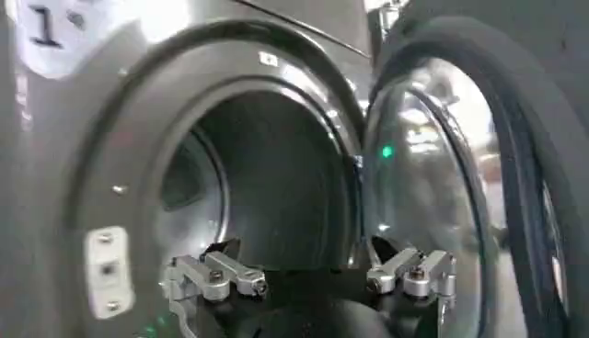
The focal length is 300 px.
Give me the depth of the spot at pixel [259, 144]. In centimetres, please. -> 50.0 centimetres
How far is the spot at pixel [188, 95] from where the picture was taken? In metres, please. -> 0.353 metres
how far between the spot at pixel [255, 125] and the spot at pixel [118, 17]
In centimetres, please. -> 23.0 centimetres
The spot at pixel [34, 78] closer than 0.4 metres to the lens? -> yes
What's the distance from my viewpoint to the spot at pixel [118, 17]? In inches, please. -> 11.2 inches
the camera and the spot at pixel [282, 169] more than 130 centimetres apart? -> no
